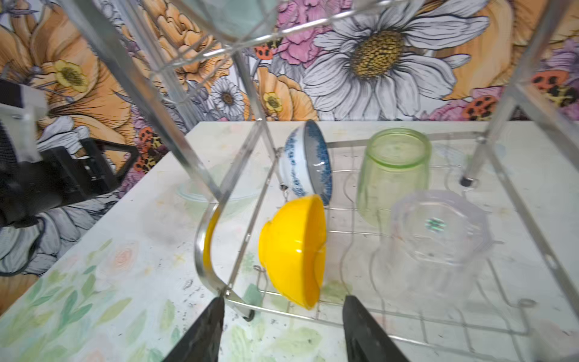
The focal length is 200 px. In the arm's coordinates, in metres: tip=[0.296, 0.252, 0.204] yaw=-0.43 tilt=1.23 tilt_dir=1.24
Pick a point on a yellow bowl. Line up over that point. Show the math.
Yellow bowl: pixel (294, 247)
Spot straight below the gripper: (325, 359)
Gap right in the picture: about -0.004 m
Gap up in the picture: about 0.062 m
Picture right, in the arm's axes = (cos(yaw), sin(yaw)) = (cos(-0.43), sin(-0.43)) = (0.909, -0.417)
Picture up, in the arm's axes = (-sin(yaw), cos(yaw)) = (0.417, 0.909)
Move = gap right * picture right + gap up * picture up = -0.004 * (0.909, -0.417) + 0.062 * (0.417, 0.909) = (0.022, 0.058) m
Target = tip + move = (0.296, 0.252) + (0.022, 0.058) = (0.318, 0.310) m
Distance to move = sqrt(0.022^2 + 0.058^2) = 0.062 m
Lined up before moving (within 0.02 m)? 0.062 >= 0.02, so no
